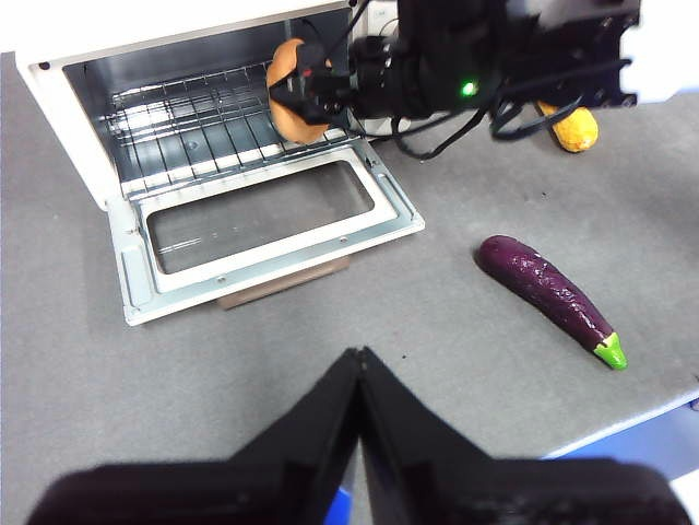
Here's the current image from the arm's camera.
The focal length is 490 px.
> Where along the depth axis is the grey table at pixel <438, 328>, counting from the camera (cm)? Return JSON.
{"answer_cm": 48.1}
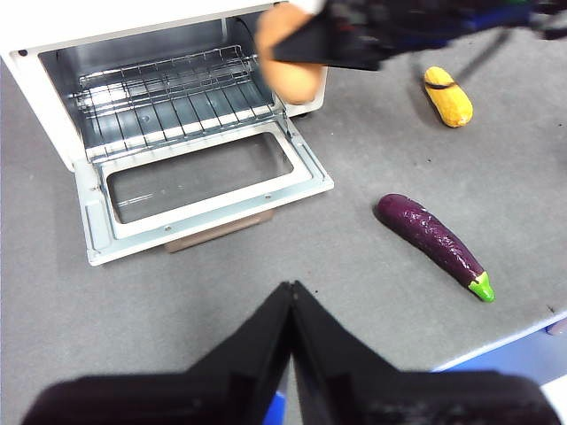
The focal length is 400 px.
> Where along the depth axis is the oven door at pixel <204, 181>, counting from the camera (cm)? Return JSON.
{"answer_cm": 55.5}
